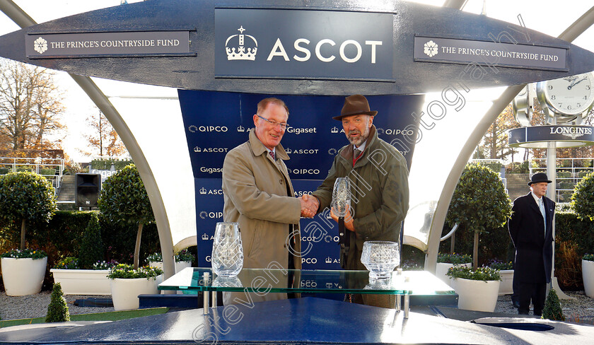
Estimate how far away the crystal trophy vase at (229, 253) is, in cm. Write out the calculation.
Opposite edges: (228, 222), (227, 277)
True span ~ 24.7 cm
Span in the image = sqrt((228 - 227)**2 + (277 - 222)**2) = 55 px
Focal length ~ 470 px
Depth = focal length * true span / span in the image = 470 * 24.7 / 55 = 211.1 cm
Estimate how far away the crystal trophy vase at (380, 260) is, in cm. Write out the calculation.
Opposite edges: (360, 260), (400, 260)
True span ~ 17.7 cm
Span in the image = 400 - 360 = 40 px
Depth = focal length * true span / span in the image = 470 * 17.7 / 40 = 208.0 cm
